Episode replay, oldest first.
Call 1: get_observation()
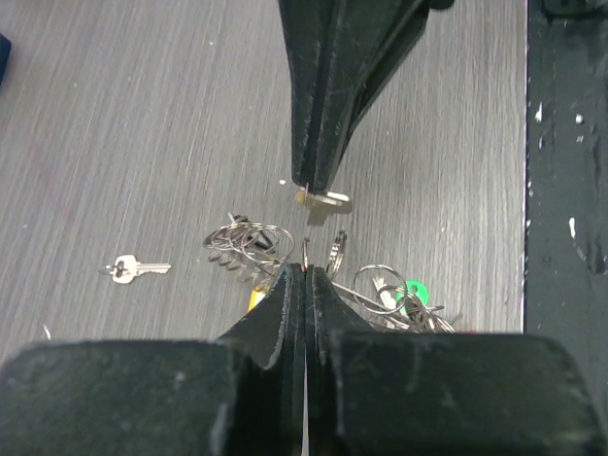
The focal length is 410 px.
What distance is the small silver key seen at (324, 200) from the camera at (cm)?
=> The depth is 15.0 centimeters.
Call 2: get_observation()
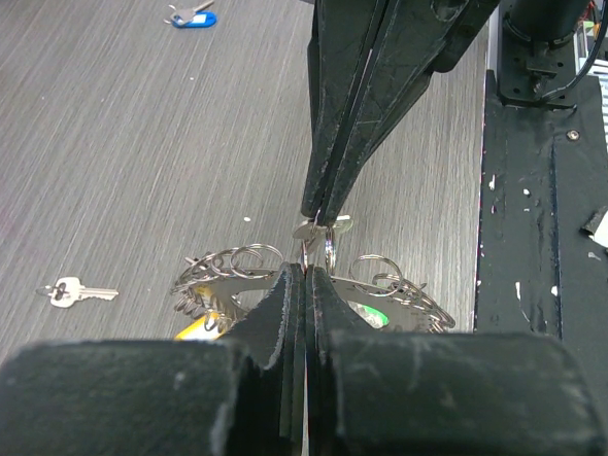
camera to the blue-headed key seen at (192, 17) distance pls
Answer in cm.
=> The blue-headed key seen at (192, 17) sits about 44.0 centimeters away.
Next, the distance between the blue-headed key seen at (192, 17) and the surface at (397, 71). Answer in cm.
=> Roughly 40.0 centimeters in a straight line.
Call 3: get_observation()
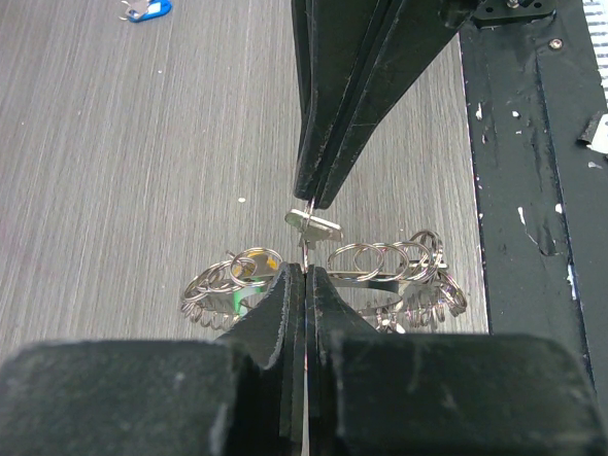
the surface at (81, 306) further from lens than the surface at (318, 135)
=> Yes
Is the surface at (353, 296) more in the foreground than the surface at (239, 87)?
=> Yes
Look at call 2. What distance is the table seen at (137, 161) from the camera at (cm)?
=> 37.1 centimeters.
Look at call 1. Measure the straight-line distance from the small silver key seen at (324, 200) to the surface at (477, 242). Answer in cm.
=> Around 18.7 centimeters.
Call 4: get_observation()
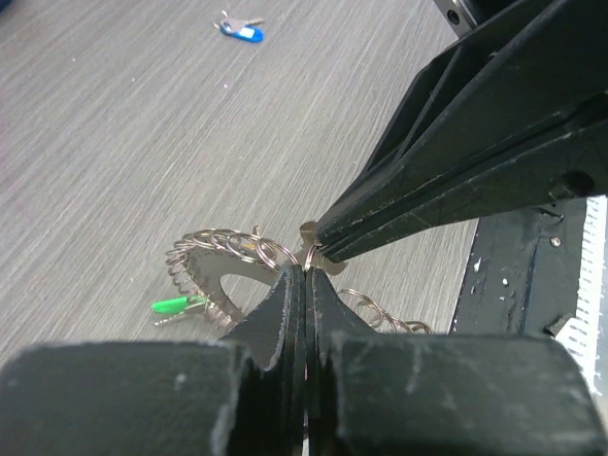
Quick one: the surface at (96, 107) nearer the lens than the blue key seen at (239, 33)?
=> Yes
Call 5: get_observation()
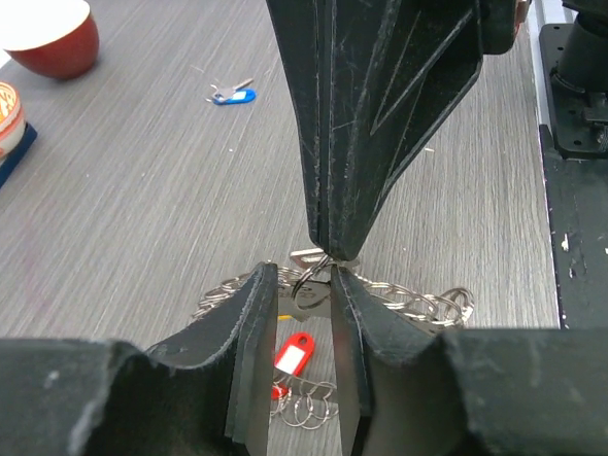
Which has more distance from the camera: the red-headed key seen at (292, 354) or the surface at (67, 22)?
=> The surface at (67, 22) is deeper.
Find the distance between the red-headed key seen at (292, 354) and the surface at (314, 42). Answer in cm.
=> ~21.5 centimeters
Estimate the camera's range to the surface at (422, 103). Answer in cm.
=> That's 13.0 centimeters.
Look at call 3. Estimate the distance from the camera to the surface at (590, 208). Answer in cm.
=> The camera is 29.1 centimeters from the surface at (590, 208).
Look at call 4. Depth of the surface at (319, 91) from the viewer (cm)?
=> 43.2 centimeters from the camera.
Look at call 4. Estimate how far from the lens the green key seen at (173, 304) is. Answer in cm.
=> That's 30.8 centimeters.
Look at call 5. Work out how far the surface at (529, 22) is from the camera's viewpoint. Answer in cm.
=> 45.8 centimeters or so.
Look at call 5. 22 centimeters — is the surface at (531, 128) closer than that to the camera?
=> No
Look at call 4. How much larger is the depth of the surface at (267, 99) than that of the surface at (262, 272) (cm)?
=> That's about 23.6 centimeters.
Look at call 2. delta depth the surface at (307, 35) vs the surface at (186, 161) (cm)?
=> The surface at (307, 35) is farther by 5.6 centimeters.
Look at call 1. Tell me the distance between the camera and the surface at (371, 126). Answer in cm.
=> The surface at (371, 126) sits about 33.7 centimeters away.
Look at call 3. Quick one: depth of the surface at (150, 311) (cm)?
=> Its depth is about 32.7 centimeters.
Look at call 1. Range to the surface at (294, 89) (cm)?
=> The depth is 12.2 centimeters.
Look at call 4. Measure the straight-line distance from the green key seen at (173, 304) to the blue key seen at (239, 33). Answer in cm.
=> I get 31.2 centimeters.
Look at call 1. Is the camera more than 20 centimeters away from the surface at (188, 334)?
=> Yes
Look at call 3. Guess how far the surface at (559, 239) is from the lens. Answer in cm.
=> 28.9 centimeters from the camera.
